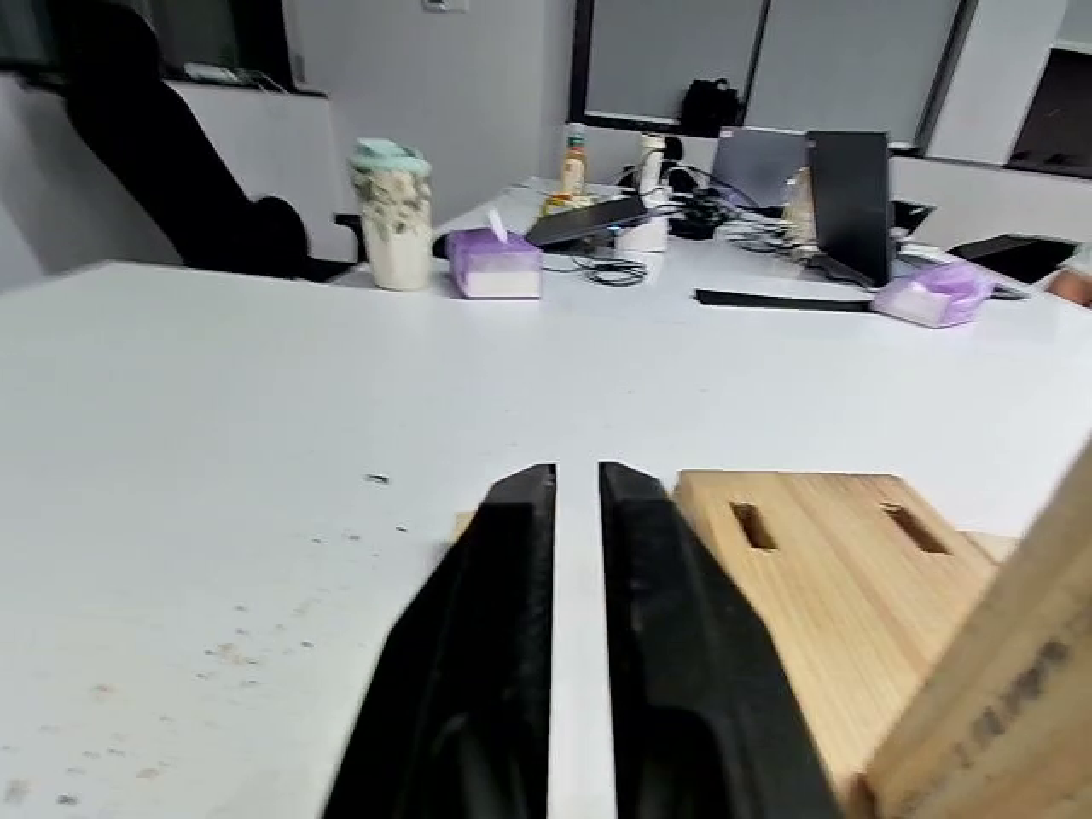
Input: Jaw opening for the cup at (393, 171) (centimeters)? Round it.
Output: 7 centimeters.
